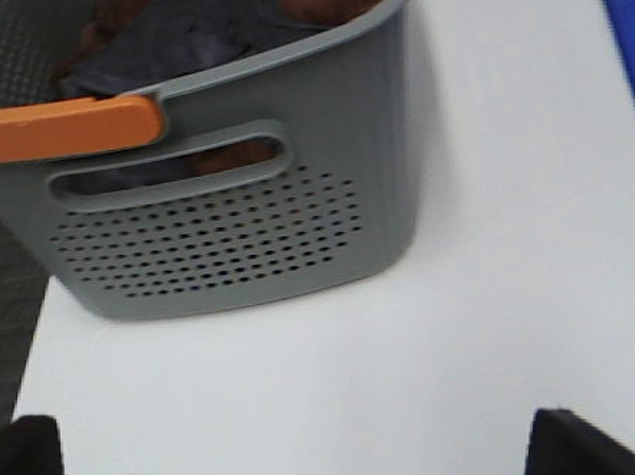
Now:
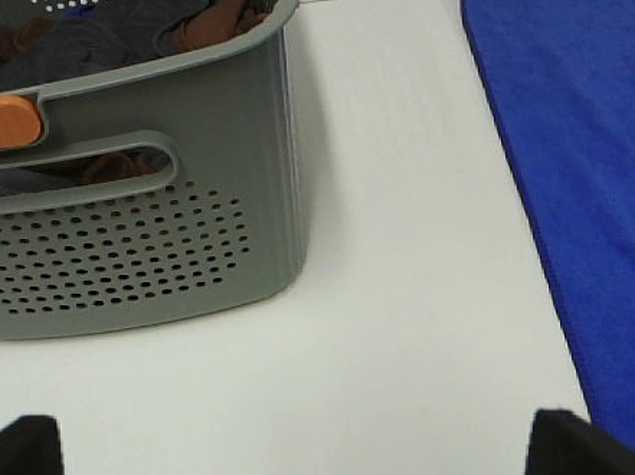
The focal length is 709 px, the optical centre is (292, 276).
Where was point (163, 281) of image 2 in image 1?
[274, 262]
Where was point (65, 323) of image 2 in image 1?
[179, 304]
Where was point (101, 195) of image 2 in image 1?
[216, 185]
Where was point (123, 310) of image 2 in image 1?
[234, 291]
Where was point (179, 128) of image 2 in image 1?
[293, 115]
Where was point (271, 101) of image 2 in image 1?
[388, 79]
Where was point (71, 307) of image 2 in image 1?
[185, 289]
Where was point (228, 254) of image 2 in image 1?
[338, 233]
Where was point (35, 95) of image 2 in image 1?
[155, 94]
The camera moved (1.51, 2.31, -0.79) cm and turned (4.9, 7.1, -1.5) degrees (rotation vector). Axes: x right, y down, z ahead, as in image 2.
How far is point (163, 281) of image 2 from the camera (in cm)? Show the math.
In image 1: (274, 262)
Lens distortion: small
Without the rotation = (274, 262) rotated by (-4.9, -7.1, 1.5) degrees = (185, 321)
Parallax in y = 321 − 281 = 40 px
Pixels from centre = 321 − 276 = 45 px
Depth = (focal length × move down − pixels from centre × move ahead) ÷ parallax = (709 × 2.31 − 45 × (-0.79)) ÷ 40 = (1637.79 − (-35.55)) ÷ 40 = 1673.34 ÷ 40 = 41.8 cm
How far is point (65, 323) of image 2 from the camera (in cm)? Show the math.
In image 1: (179, 304)
Lens distortion: small
Without the rotation = (179, 304) rotated by (-4.9, -7.1, 1.5) degrees = (84, 363)
Parallax in y = 363 − 323 = 40 px
Pixels from centre = 363 − 276 = 87 px
Depth = (focal length × move down − pixels from centre × move ahead) ÷ parallax = (709 × 2.31 − 87 × (-0.79)) ÷ 40 = (1637.79 − (-68.73)) ÷ 40 = 1706.52 ÷ 40 = 42.7 cm
